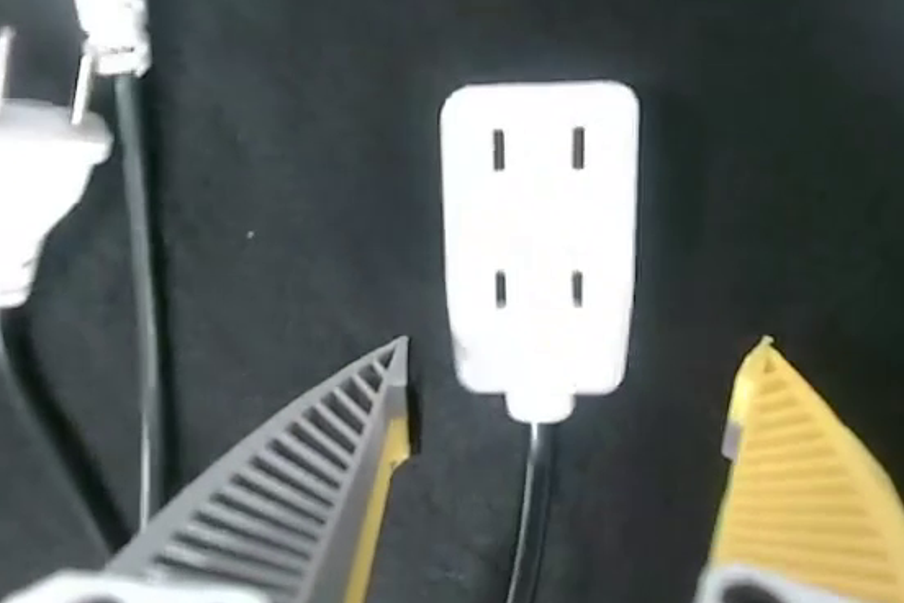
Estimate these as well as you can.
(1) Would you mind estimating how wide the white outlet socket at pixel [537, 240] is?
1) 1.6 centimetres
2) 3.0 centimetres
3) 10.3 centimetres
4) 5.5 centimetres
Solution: 2
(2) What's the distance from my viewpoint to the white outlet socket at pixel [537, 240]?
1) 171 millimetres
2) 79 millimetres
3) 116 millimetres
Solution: 3
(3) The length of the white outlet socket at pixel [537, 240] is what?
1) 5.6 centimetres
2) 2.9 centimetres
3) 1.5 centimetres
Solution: 1
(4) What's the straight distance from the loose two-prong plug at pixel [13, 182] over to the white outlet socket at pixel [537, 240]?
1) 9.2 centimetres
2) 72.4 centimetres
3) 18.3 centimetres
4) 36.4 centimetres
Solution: 1
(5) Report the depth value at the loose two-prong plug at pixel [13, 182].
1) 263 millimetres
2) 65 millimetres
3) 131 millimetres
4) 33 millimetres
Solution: 3
